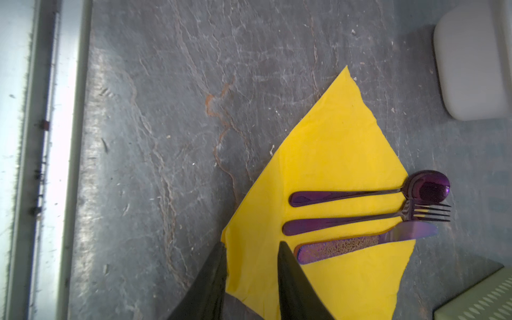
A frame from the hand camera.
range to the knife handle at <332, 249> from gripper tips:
9.9 cm
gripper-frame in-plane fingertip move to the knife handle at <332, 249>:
7.2 cm right; 5.3 cm down
